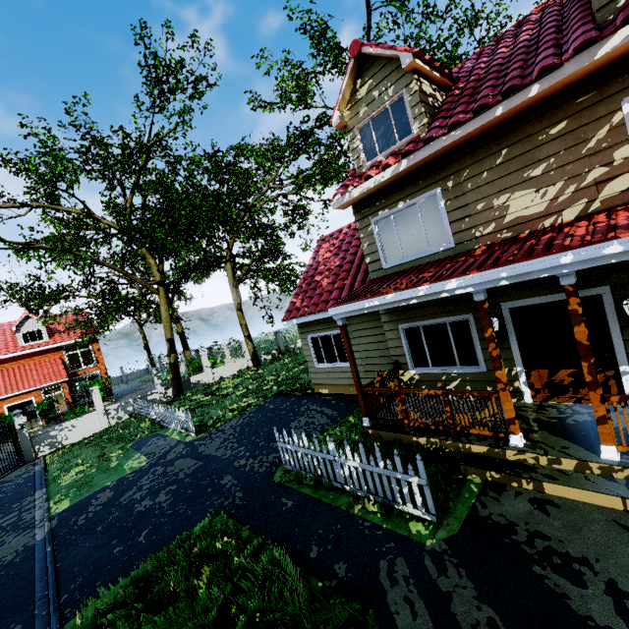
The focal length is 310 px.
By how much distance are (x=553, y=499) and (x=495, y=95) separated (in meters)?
6.96

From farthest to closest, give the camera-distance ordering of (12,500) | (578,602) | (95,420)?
(95,420) → (12,500) → (578,602)

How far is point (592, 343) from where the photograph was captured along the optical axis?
5914 millimetres

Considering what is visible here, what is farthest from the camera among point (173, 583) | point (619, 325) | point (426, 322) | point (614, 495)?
point (426, 322)

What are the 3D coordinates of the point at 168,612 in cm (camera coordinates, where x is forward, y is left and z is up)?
(462, 215, -439)

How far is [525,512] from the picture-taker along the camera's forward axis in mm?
4535

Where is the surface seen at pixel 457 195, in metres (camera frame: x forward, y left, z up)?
(6.94, -3.16, 2.64)

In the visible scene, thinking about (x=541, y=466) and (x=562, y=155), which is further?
(x=562, y=155)

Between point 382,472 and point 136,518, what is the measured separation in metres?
6.16

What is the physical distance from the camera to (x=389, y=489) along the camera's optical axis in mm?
5355

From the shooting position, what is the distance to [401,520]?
5.10 m

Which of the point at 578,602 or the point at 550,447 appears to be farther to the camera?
the point at 550,447

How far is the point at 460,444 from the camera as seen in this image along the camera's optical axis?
602 cm

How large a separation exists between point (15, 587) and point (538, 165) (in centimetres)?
1305

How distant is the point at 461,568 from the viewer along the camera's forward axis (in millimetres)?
4020

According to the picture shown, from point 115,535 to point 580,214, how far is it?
11.4 m

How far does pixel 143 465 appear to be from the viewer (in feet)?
34.9

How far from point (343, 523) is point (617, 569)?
11.5 feet

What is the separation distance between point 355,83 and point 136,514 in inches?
475

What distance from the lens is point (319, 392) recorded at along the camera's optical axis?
1391cm

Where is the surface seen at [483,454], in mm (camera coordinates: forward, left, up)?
(5738, -3075, -2555)

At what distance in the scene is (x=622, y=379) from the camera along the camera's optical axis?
5637 mm

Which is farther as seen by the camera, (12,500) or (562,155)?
(12,500)
